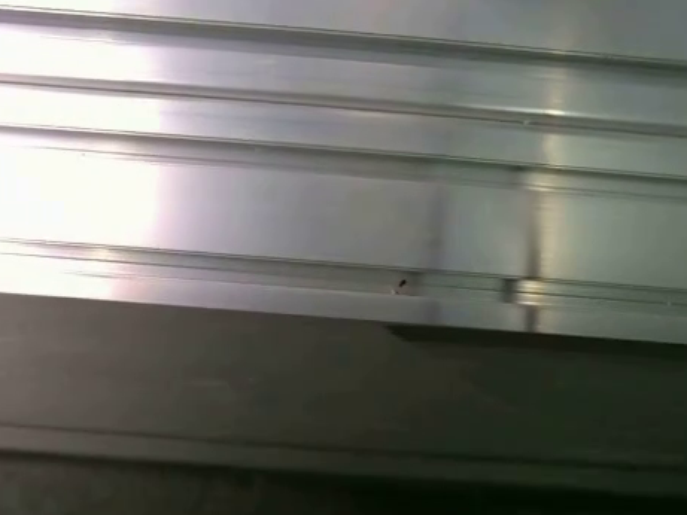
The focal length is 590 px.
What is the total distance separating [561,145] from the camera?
0.220m

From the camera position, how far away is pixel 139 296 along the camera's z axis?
221mm

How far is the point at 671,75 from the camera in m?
0.217

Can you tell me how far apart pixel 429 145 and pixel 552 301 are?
7.6cm

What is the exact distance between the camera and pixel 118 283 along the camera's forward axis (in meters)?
0.219

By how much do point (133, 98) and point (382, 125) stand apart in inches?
3.51

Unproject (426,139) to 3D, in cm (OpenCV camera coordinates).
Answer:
(3.0, -4.2, 21.7)

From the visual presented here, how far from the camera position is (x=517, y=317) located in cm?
22.7

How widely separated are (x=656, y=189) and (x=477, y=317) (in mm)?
81

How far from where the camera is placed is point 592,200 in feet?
0.736

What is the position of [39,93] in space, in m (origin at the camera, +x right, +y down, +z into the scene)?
(-0.108, -0.059, 0.211)

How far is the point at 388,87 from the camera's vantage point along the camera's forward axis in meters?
0.215

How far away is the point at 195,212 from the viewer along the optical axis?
0.711ft

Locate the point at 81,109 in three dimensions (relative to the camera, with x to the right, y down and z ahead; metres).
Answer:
(-0.094, -0.053, 0.212)

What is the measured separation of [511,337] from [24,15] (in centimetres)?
20.9

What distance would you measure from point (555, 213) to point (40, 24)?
7.73 inches

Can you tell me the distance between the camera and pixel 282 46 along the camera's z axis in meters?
0.211

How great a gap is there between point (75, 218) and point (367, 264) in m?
0.109
